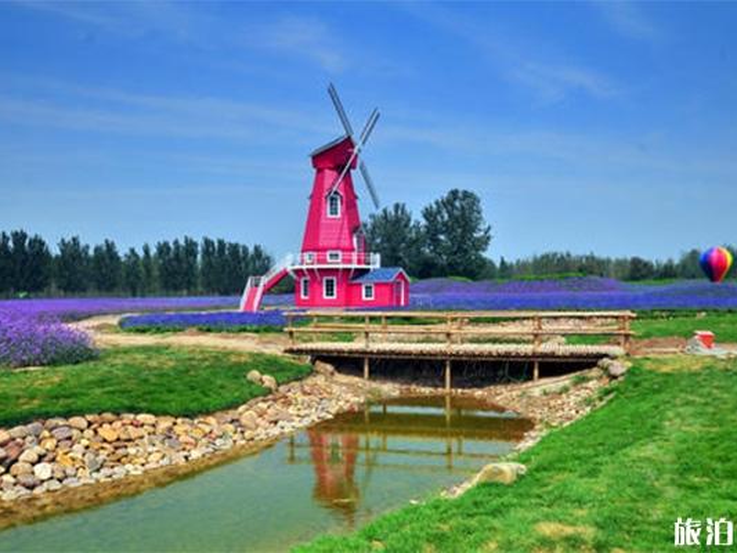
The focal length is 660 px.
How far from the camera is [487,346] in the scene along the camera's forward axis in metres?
22.6

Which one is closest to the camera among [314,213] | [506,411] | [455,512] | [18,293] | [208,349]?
[455,512]

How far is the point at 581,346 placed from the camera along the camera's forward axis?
69.8ft

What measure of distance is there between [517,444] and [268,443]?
18.8 ft

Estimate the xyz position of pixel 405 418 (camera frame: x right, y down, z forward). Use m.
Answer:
(1.05, 3.98, 18.45)

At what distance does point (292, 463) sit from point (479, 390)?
9.85m

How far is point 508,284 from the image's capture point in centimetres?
5777

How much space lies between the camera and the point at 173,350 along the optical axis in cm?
2216

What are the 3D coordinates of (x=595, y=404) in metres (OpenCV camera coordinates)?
(5.59, 3.16, 16.27)

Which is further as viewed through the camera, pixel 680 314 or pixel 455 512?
pixel 680 314

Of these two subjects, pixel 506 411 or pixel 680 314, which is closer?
pixel 506 411

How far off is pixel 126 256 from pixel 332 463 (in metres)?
69.4

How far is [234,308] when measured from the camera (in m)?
47.3

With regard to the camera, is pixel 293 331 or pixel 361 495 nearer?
pixel 361 495

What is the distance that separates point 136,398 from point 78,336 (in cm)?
640

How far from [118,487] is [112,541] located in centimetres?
253

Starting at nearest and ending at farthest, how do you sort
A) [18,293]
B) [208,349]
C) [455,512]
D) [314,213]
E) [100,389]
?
1. [455,512]
2. [100,389]
3. [208,349]
4. [314,213]
5. [18,293]

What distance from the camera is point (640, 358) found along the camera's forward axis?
745 inches

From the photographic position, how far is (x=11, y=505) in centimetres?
1052

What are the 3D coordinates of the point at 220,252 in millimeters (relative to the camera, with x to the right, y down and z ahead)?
(-17771, -2906, 78576)

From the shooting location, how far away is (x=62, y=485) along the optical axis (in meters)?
11.5

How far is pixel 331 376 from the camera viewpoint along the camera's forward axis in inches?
885

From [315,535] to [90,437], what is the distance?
5.92 meters
